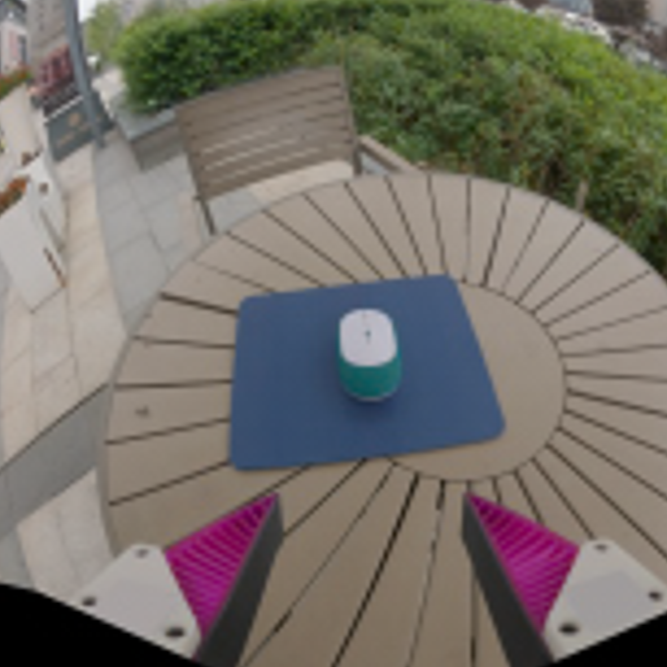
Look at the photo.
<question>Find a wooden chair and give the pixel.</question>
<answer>(x=272, y=132)</answer>
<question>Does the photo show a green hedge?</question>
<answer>Yes</answer>
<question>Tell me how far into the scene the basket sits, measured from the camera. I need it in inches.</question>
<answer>No basket visible</answer>
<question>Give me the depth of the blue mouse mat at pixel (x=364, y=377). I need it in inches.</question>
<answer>13.4</answer>
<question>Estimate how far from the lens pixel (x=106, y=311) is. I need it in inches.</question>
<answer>60.9</answer>
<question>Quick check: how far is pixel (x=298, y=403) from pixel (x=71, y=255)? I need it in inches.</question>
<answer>92.1</answer>
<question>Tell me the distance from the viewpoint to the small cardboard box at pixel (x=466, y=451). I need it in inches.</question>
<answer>Not in view</answer>
